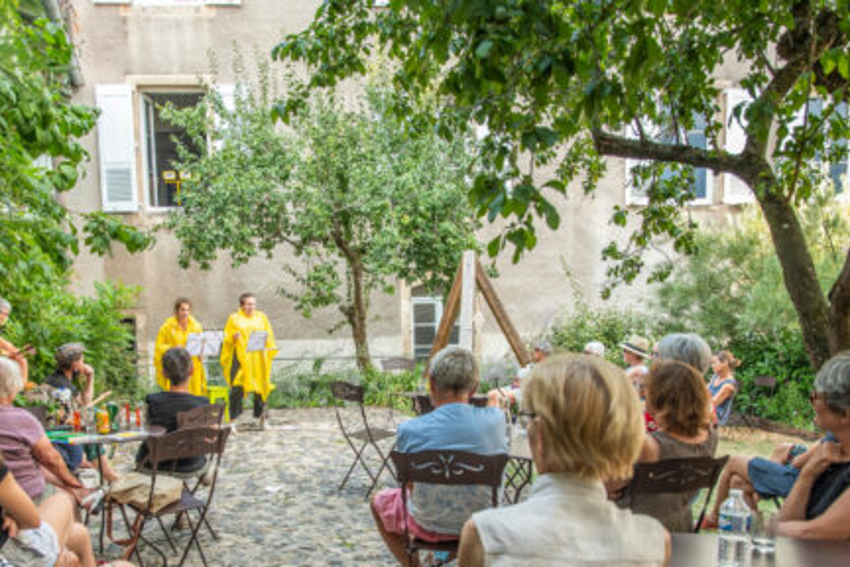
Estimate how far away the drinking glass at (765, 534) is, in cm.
277.7
